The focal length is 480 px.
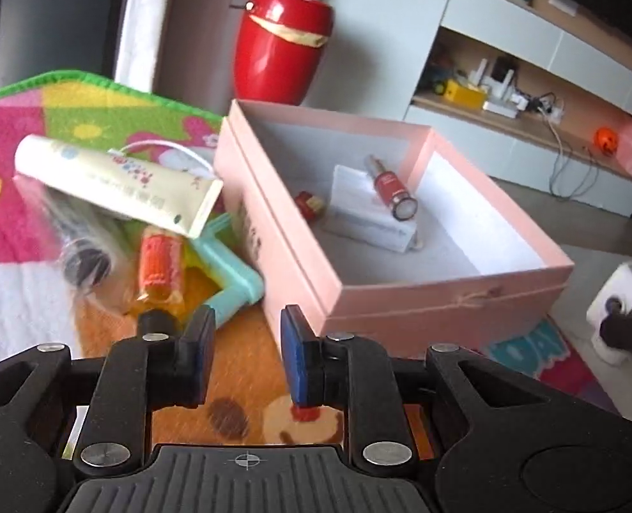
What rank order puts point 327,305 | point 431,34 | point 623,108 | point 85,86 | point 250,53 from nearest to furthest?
point 327,305 < point 85,86 < point 250,53 < point 431,34 < point 623,108

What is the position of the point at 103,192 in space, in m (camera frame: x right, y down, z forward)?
(-0.120, -0.035, 0.250)

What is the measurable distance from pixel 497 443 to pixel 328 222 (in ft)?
0.971

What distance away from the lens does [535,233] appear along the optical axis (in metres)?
0.330

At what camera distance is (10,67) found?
1.030 m

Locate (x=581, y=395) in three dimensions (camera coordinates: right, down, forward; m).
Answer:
(0.200, 0.108, 0.306)

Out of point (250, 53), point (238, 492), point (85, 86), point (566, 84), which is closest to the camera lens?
point (238, 492)

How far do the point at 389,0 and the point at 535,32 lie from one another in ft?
2.241

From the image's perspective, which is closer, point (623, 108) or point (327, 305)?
point (327, 305)

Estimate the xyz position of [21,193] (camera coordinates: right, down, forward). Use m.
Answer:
(-0.198, -0.039, 0.278)

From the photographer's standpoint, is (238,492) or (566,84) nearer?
(238,492)

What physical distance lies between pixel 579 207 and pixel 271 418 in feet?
8.209

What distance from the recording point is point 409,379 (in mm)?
99

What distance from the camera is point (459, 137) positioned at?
1934 mm

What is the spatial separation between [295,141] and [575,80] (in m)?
2.032

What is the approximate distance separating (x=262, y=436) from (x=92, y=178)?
0.171 metres

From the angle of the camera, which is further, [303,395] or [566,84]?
[566,84]

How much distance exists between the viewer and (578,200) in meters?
2.287

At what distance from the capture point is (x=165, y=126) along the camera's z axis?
406 millimetres

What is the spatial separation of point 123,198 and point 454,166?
281 millimetres

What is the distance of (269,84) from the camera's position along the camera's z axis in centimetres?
123.3

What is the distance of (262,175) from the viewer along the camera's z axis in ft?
0.927

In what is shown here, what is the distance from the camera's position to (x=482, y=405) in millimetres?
77
